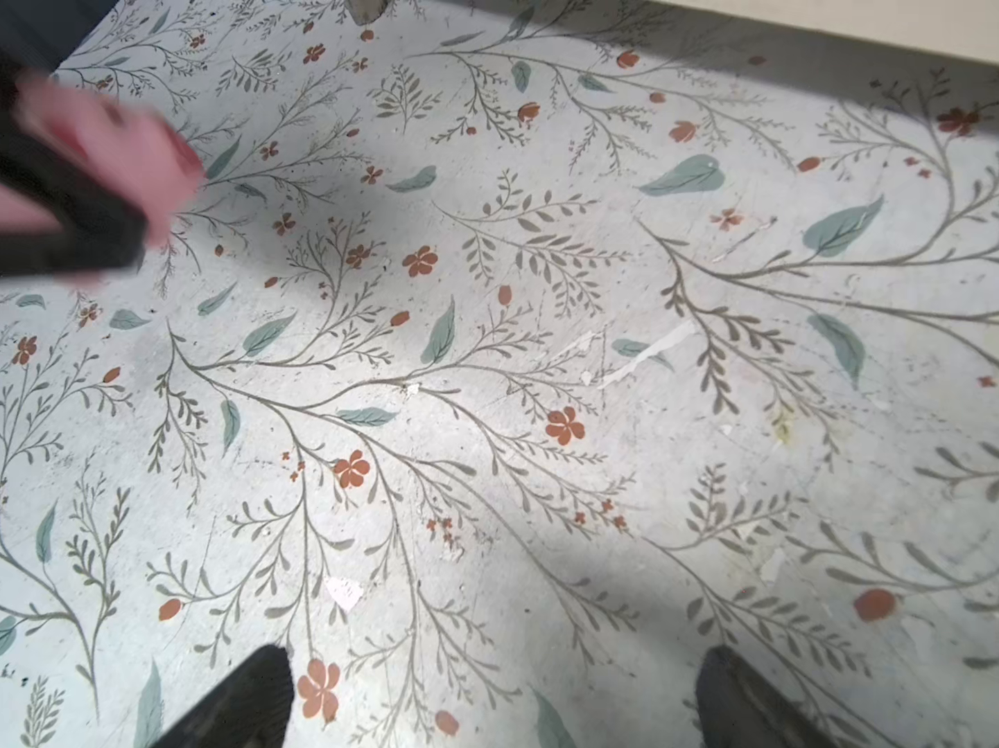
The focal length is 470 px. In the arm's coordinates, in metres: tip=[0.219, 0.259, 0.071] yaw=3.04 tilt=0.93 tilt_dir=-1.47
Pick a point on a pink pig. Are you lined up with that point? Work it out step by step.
Pink pig: at (114, 140)
Going straight down, the gripper lands at: (541, 658)
Error right in the picture ≈ -0.069 m
Error up in the picture ≈ 0.098 m
Picture right, in the arm's axes = (cos(yaw), sin(yaw)) = (cos(3.04), sin(3.04)) = (-0.995, 0.101)
Picture up, in the arm's axes = (-sin(yaw), cos(yaw)) = (-0.101, -0.995)
Move = error right * picture right + error up * picture up = -0.069 * (-0.995, 0.101) + 0.098 * (-0.101, -0.995) = (0.059, -0.104) m
New position = tip + move = (0.219, 0.259) + (0.059, -0.104) = (0.278, 0.155) m
Length of the move = sqrt(0.059^2 + (-0.104)^2) = 0.120 m
Lined up (within 0.02 m)? 0.120 >= 0.02, so no
